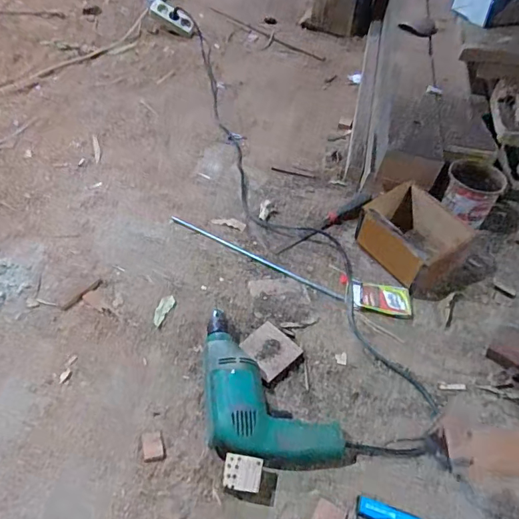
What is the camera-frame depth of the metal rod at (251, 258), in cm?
85.8
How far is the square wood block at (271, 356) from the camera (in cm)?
70.5
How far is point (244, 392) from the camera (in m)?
0.592
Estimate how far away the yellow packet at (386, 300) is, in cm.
79.1
